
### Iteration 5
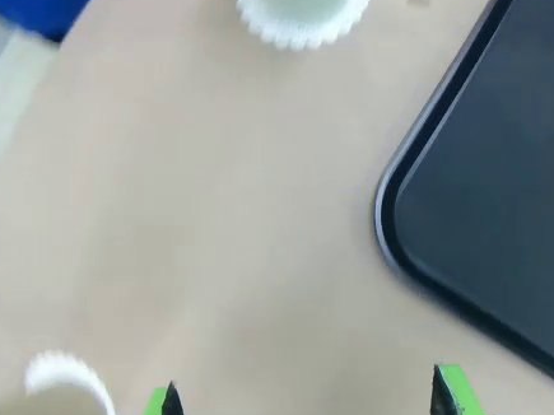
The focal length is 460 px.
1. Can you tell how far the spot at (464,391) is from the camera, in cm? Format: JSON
{"value_cm": 11.5}
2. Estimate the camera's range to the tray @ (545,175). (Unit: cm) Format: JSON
{"value_cm": 28.2}
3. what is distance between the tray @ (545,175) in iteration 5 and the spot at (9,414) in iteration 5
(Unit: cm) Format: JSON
{"value_cm": 39.6}

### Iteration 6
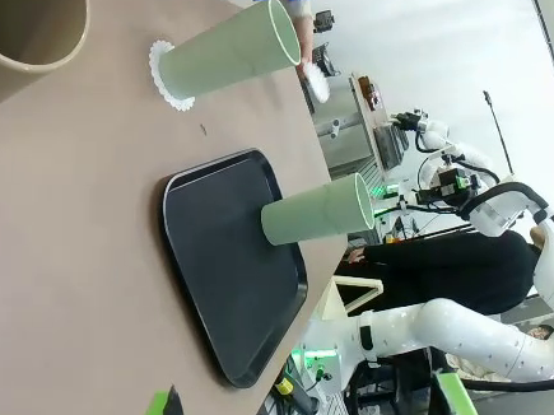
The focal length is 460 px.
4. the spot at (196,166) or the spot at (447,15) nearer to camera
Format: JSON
{"value": "spot at (196,166)"}
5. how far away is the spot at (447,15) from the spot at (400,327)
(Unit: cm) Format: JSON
{"value_cm": 245.0}

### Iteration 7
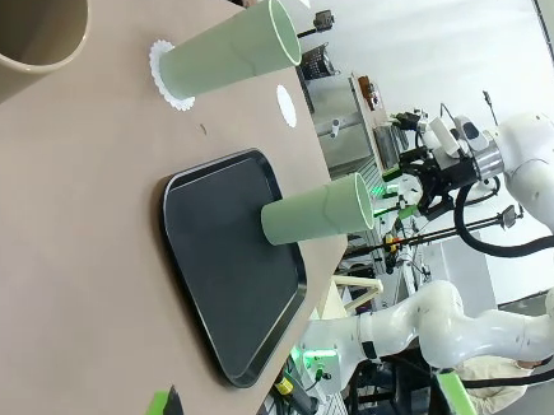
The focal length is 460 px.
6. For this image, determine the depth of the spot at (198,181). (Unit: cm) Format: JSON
{"value_cm": 56.1}
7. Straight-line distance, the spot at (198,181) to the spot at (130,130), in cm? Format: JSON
{"value_cm": 12.3}
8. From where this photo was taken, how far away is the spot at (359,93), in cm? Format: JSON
{"value_cm": 218.2}
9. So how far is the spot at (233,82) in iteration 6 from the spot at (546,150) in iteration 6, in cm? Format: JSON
{"value_cm": 314.5}
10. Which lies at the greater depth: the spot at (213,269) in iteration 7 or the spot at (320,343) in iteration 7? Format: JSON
{"value": "spot at (320,343) in iteration 7"}
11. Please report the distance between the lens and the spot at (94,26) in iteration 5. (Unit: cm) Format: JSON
{"value_cm": 34.8}
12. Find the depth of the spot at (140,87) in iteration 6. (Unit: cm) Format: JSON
{"value_cm": 49.5}
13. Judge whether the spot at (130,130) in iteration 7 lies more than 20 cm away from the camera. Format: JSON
{"value": true}
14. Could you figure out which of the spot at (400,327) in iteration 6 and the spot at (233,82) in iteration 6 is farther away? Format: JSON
{"value": "spot at (400,327) in iteration 6"}
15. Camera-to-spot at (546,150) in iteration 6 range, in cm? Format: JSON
{"value_cm": 294.9}
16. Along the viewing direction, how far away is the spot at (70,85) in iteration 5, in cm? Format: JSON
{"value_cm": 34.9}
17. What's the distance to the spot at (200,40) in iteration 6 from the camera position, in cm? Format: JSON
{"value_cm": 51.7}
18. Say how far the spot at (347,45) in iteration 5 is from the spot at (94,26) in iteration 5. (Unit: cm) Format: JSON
{"value_cm": 20.9}
